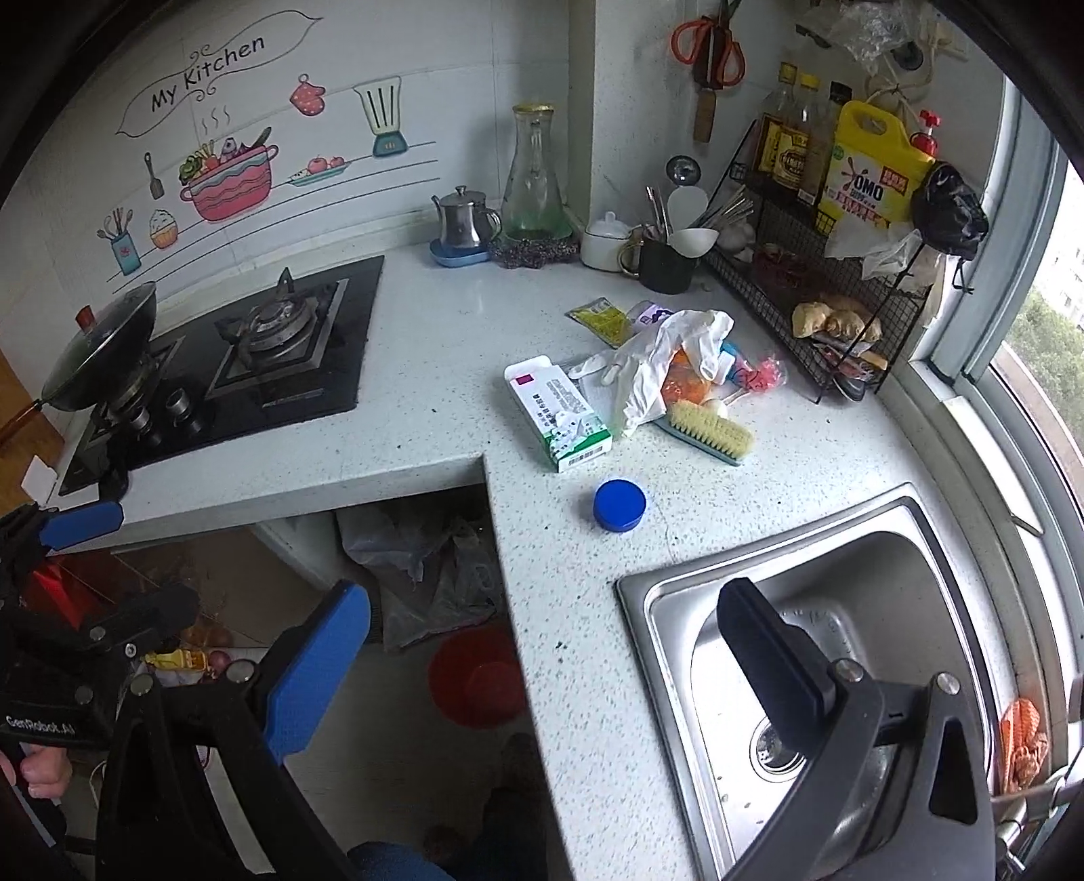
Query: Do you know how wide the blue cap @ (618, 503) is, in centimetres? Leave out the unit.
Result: 4.5
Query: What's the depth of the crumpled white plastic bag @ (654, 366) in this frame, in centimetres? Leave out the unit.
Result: 38.7
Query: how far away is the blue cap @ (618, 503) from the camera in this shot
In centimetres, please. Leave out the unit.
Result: 33.7
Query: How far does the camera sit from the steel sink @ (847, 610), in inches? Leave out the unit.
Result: 17.0
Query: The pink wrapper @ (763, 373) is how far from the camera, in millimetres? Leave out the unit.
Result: 411
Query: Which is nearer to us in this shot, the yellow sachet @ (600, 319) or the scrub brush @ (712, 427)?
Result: scrub brush
